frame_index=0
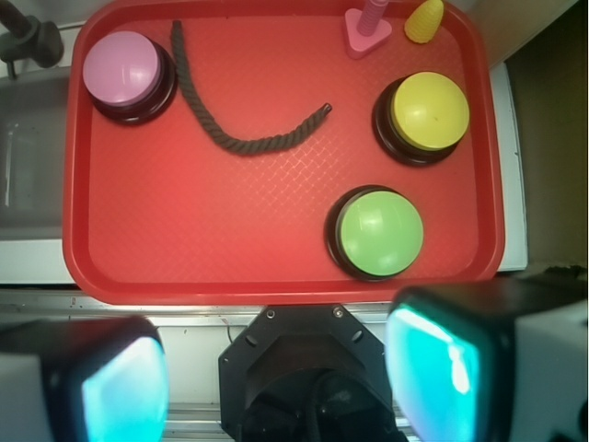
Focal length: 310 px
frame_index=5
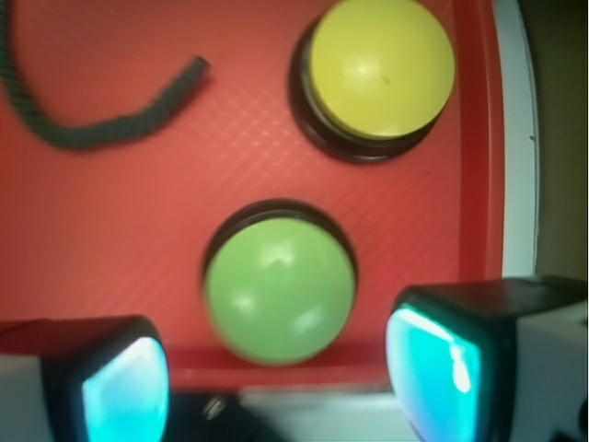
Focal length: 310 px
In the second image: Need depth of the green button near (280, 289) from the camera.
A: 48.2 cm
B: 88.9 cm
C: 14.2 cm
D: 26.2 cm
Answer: C
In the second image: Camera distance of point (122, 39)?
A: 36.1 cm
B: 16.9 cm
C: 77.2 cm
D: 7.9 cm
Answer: B
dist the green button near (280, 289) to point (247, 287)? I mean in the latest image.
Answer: 1.5 cm
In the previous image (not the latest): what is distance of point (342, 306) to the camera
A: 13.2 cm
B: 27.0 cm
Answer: B
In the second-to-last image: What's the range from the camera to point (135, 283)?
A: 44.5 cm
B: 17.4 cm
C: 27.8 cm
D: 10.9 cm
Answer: C
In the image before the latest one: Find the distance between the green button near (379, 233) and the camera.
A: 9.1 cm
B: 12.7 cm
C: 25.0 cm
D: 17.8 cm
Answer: C
